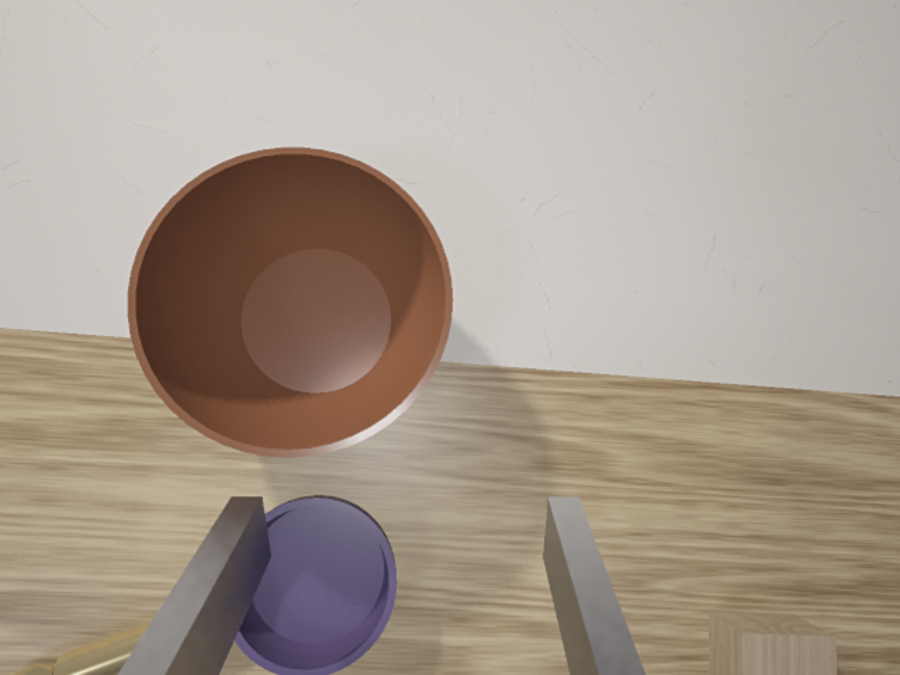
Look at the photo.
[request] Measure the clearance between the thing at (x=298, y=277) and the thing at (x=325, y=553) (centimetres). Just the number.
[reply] 2
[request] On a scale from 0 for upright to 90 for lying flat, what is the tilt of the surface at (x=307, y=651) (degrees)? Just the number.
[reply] 13
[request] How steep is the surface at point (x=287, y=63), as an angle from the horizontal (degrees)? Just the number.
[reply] 0
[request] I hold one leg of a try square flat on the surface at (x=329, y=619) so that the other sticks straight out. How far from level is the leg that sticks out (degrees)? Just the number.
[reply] 90
